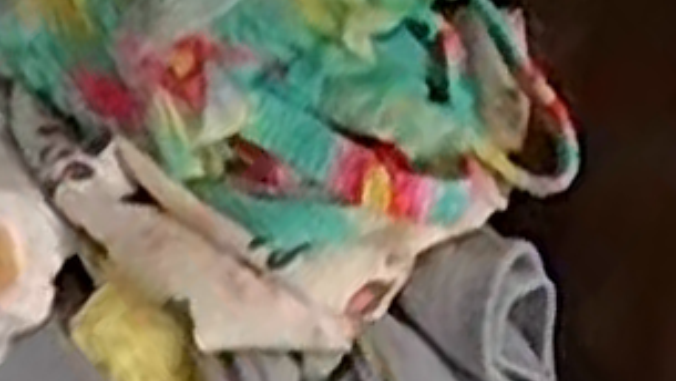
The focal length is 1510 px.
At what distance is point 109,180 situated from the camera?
0.469 m

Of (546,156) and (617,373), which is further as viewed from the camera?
(617,373)

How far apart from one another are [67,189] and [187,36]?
6.0 centimetres

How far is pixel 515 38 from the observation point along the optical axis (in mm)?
484

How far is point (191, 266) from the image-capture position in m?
0.447

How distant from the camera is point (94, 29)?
1.585ft

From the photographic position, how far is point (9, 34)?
49.8cm

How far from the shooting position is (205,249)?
460mm

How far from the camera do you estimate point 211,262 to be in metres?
0.456

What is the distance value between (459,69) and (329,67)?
0.058 meters

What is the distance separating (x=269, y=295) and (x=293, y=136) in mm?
49

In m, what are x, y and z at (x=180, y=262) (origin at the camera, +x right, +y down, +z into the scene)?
(-0.046, 0.021, 0.447)

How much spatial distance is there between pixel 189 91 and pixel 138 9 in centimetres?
3.7

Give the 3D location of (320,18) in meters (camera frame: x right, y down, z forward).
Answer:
(-0.005, -0.052, 0.456)

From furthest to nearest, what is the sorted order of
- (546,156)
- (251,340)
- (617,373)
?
(617,373)
(546,156)
(251,340)

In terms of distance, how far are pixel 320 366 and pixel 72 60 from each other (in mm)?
127

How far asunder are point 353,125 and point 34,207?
3.93 inches

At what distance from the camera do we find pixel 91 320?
1.545ft

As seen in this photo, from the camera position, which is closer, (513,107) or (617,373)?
(513,107)

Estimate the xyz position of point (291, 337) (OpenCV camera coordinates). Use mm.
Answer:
(-14, 44, 451)

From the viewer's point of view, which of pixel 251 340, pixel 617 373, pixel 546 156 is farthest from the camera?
pixel 617 373

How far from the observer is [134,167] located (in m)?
0.469

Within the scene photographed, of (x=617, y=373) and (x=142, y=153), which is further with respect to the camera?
(x=617, y=373)
